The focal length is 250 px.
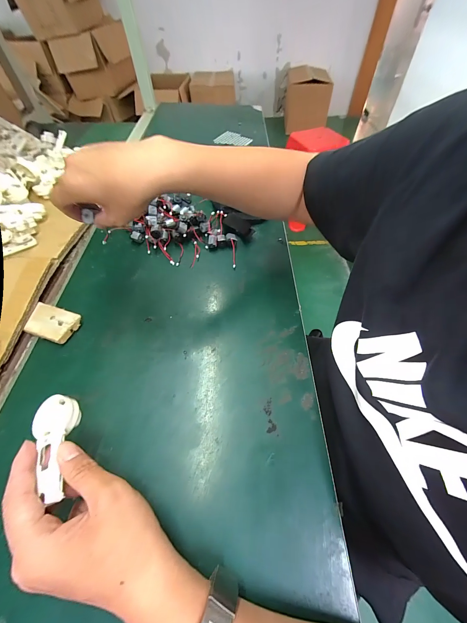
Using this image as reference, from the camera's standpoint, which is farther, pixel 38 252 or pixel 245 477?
pixel 38 252

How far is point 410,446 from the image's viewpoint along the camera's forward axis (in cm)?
19.4

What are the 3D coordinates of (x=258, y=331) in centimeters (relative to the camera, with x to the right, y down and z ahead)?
(4.2, 3.3, 38.5)

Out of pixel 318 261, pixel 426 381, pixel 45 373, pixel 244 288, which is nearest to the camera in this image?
pixel 426 381

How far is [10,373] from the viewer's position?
1.131ft

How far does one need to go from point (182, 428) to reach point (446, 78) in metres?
1.639

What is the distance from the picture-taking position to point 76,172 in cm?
27.7

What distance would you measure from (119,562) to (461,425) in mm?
246

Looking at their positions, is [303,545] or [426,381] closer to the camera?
[426,381]

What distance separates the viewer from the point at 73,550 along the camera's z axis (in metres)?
0.166

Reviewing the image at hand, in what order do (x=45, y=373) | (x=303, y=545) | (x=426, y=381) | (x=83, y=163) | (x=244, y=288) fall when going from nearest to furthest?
(x=426, y=381), (x=303, y=545), (x=83, y=163), (x=45, y=373), (x=244, y=288)

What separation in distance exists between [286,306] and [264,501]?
0.902 feet

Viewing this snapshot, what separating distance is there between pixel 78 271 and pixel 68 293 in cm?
5.2

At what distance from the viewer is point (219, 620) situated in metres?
0.157

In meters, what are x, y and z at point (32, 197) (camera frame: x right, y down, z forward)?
(-0.439, -0.246, 0.580)

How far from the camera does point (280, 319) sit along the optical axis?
39.9cm

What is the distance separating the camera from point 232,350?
0.365m

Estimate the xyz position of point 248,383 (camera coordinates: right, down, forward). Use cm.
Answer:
(2.2, 10.0, 33.3)

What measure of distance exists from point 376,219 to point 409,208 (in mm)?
37

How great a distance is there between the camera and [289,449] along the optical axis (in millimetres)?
282

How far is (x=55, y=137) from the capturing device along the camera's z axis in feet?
2.356

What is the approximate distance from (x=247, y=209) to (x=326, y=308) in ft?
3.584
